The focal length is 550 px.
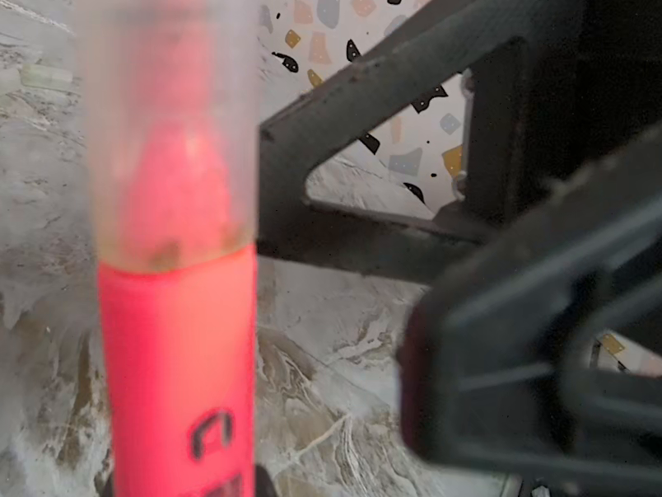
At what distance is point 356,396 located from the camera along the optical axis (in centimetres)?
39.0

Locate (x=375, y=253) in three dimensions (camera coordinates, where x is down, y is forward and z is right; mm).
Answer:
(0, 108, 7)

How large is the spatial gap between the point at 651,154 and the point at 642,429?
0.084 ft

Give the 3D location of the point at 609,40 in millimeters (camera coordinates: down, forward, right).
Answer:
(-37, 116, 50)

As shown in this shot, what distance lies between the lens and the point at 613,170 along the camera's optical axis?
0.06 m

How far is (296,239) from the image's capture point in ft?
0.31

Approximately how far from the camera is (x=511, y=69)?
0.11m

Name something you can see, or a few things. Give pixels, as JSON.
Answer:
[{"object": "clear pen cap", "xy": [156, 11]}]

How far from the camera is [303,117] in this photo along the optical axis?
0.09 metres

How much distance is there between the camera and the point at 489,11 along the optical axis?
0.340 ft

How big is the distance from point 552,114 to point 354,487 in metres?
0.27

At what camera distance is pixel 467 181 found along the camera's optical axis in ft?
0.42

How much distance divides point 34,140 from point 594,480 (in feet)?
1.18

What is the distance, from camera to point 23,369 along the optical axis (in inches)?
9.62
